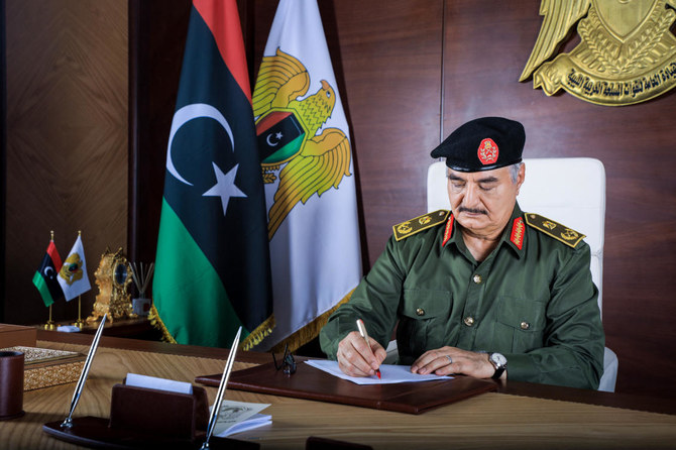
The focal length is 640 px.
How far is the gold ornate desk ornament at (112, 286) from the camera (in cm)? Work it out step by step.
Opposite edges: (108, 251), (109, 322)
Real size parallel to the image plane ~ 27.9 cm
Size in pixels = sqrt((109 - 108)**2 + (322 - 251)**2) = 71 px
Distance from the camera = focal length * real size / size in pixels = 640 * 27.9 / 71 = 251.5 cm
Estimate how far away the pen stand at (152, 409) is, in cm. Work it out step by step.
Opposite edges: (110, 411), (208, 414)
Real size parallel to the image plane ~ 12.9 cm
Size in pixels = sqrt((208 - 110)**2 + (414 - 411)**2) = 98 px
Distance from the camera = focal length * real size / size in pixels = 640 * 12.9 / 98 = 84.2 cm
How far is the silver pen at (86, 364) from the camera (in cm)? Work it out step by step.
Opposite edges: (104, 314), (66, 427)
Real size parallel to the image plane ~ 17.7 cm
Size in pixels = sqrt((104 - 66)**2 + (427 - 314)**2) = 119 px
Distance from the camera = focal length * real size / size in pixels = 640 * 17.7 / 119 = 95.2 cm
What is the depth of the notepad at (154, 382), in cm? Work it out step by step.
Opposite edges: (125, 378), (192, 388)
Real size parallel to the image plane ~ 9.2 cm
Size in pixels = sqrt((192 - 125)**2 + (388 - 378)**2) = 68 px
Distance from the camera = focal length * real size / size in pixels = 640 * 9.2 / 68 = 86.6 cm
